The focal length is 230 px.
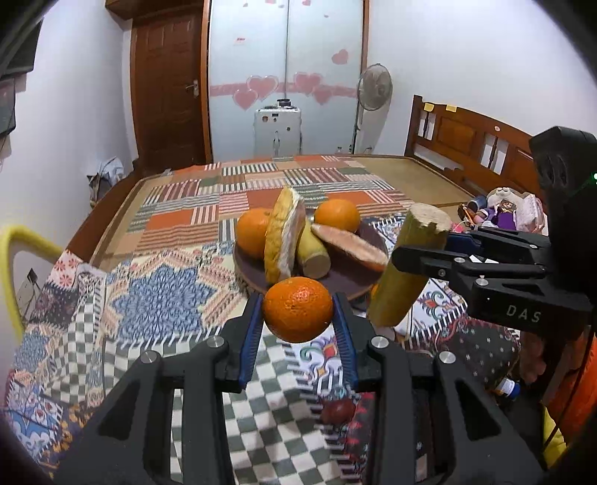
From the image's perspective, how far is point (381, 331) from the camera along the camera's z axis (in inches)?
8.05

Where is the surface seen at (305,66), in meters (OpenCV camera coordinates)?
(0.055, -1.592, 1.652)

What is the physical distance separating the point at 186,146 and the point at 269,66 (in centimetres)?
131.7

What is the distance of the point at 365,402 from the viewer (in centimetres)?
14.9

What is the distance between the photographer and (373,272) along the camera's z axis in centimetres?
25.1

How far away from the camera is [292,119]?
1.581m

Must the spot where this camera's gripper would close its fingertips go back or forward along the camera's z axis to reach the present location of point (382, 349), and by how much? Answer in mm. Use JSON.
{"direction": "back", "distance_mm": 59}

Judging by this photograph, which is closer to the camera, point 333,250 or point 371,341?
point 371,341

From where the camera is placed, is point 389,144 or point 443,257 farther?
point 389,144

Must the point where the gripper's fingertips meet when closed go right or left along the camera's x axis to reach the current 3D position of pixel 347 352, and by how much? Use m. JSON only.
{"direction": "right", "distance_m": 0.018}

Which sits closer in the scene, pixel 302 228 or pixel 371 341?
pixel 371 341

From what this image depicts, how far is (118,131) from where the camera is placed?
1.630 m

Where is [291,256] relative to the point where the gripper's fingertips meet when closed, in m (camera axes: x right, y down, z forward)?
(-0.007, -0.019, 0.110)

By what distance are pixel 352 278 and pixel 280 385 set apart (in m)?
0.144

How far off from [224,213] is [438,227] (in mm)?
724

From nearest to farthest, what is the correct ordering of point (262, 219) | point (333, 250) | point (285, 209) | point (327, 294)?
point (327, 294)
point (285, 209)
point (262, 219)
point (333, 250)

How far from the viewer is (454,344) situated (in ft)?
0.613

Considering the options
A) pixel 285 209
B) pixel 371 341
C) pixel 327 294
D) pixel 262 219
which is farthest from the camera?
pixel 262 219

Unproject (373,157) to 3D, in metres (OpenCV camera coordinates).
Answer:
(0.512, -0.570, 1.454)

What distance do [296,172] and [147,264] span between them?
927 mm

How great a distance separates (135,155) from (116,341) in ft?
9.186

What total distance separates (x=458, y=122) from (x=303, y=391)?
5.273ft

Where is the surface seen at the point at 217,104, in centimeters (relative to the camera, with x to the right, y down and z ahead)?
(-71.6, -119.6, 166.5)

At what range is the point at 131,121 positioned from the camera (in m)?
1.825

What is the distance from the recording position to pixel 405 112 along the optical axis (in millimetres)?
1512

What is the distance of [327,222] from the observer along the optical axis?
29.8cm

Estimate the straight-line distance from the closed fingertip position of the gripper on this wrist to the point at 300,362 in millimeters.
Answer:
92
